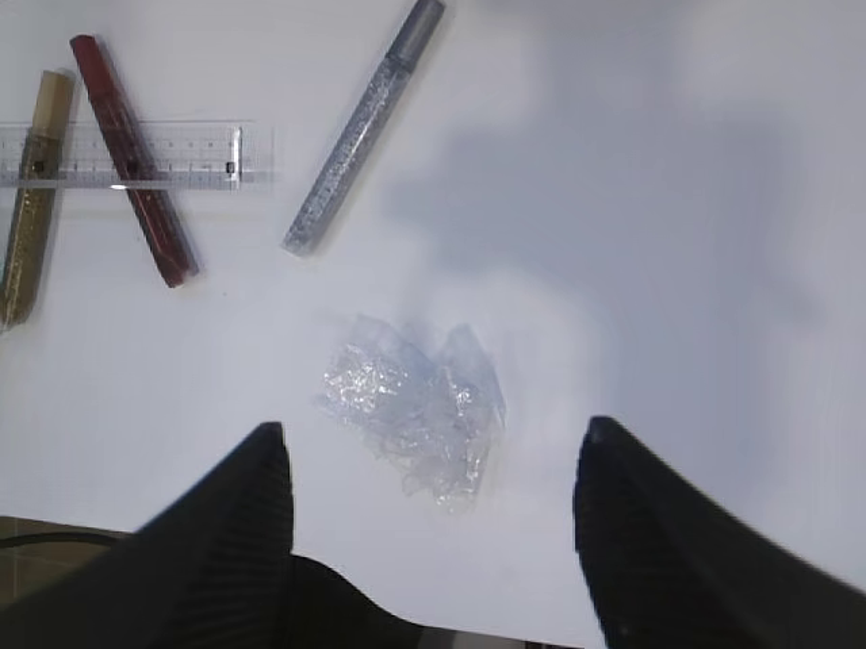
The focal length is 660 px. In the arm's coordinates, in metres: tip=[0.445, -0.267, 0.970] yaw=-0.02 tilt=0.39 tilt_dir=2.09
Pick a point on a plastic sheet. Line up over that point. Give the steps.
Plastic sheet: at (418, 400)
Where the gripper would land: (504, 321)
Gap right in the image ≈ -0.039 m
Gap up in the image ≈ -0.038 m
Image right, in the arm's axes = (cos(yaw), sin(yaw)) = (cos(-0.02), sin(-0.02)) = (1.000, -0.020)
Image up, in the arm's axes = (-sin(yaw), cos(yaw)) = (0.020, 1.000)
Move = gap right × image right + gap up × image up = -0.039 × (1.000, -0.020) + (-0.038) × (0.020, 1.000) = (-0.040, -0.037) m
New position = tip + move = (0.445, -0.267) + (-0.040, -0.037) = (0.405, -0.304) m
Distance to move = √((-0.040)² + (-0.037)²) = 0.054 m
Lined up already (within 0.02 m)? 0.054 ≥ 0.02, so no
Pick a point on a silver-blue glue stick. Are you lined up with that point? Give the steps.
Silver-blue glue stick: at (361, 126)
Where the gripper would land: (504, 321)
Gap right in the image ≈ -0.064 m
Gap up in the image ≈ 0.087 m
Image right, in the arm's axes = (cos(yaw), sin(yaw)) = (cos(-0.02), sin(-0.02)) = (1.000, -0.020)
Image up, in the arm's axes = (-sin(yaw), cos(yaw)) = (0.020, 1.000)
Move = gap right × image right + gap up × image up = -0.064 × (1.000, -0.020) + 0.087 × (0.020, 1.000) = (-0.062, 0.088) m
New position = tip + move = (0.445, -0.267) + (-0.062, 0.088) = (0.383, -0.179) m
Distance to move = √((-0.062)² + 0.088²) = 0.108 m
Lined up (within 0.02 m)? 0.108 ≥ 0.02, so no
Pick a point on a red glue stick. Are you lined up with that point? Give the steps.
Red glue stick: at (134, 156)
Where the gripper would land: (504, 321)
Gap right in the image ≈ -0.178 m
Gap up in the image ≈ 0.076 m
Image right, in the arm's axes = (cos(yaw), sin(yaw)) = (cos(-0.02), sin(-0.02)) = (1.000, -0.020)
Image up, in the arm's axes = (-sin(yaw), cos(yaw)) = (0.020, 1.000)
Move = gap right × image right + gap up × image up = -0.178 × (1.000, -0.020) + 0.076 × (0.020, 1.000) = (-0.176, 0.080) m
New position = tip + move = (0.445, -0.267) + (-0.176, 0.080) = (0.269, -0.187) m
Distance to move = √((-0.176)² + 0.080²) = 0.193 m
Lined up (within 0.02 m)? 0.193 ≥ 0.02, so no
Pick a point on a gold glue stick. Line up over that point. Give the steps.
Gold glue stick: at (31, 196)
Where the gripper would land: (504, 321)
Gap right in the image ≈ -0.230 m
Gap up in the image ≈ 0.057 m
Image right, in the arm's axes = (cos(yaw), sin(yaw)) = (cos(-0.02), sin(-0.02)) = (1.000, -0.020)
Image up, in the arm's axes = (-sin(yaw), cos(yaw)) = (0.020, 1.000)
Move = gap right × image right + gap up × image up = -0.230 × (1.000, -0.020) + 0.057 × (0.020, 1.000) = (-0.229, 0.062) m
New position = tip + move = (0.445, -0.267) + (-0.229, 0.062) = (0.216, -0.205) m
Distance to move = √((-0.229)² + 0.062²) = 0.237 m
Lined up already (within 0.02 m)? 0.237 ≥ 0.02, so no
